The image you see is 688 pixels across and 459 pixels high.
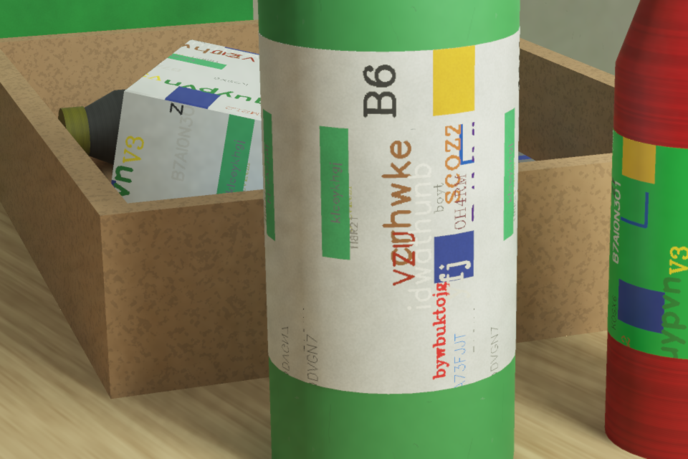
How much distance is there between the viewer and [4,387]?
695 mm

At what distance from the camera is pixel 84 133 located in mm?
993

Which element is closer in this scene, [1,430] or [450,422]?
[450,422]

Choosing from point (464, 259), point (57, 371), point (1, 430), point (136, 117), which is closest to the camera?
point (464, 259)

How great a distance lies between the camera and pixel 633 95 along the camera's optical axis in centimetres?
59.0

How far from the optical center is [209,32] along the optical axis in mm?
1056

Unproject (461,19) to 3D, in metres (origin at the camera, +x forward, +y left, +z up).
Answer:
(0.546, -0.037, 0.066)

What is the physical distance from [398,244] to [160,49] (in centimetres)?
51.7

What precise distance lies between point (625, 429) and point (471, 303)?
90 millimetres

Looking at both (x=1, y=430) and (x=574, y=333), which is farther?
(x=574, y=333)

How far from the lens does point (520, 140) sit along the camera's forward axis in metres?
0.985

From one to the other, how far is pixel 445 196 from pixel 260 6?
0.289ft

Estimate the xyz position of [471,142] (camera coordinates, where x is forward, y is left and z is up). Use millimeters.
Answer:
(559, -41, 28)

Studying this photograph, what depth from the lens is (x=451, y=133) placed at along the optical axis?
21.84 inches

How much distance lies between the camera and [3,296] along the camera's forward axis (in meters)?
0.804

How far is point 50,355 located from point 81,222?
6.3 centimetres

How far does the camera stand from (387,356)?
572 mm

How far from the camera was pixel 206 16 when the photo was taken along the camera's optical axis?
141.4 cm

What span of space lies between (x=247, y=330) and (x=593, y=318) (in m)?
0.154

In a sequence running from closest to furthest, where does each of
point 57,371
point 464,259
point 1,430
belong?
1. point 464,259
2. point 1,430
3. point 57,371

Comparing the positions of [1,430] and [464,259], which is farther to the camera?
[1,430]

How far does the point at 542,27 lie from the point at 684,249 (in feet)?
2.237

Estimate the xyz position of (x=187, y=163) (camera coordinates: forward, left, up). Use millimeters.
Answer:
(813, 73, 31)
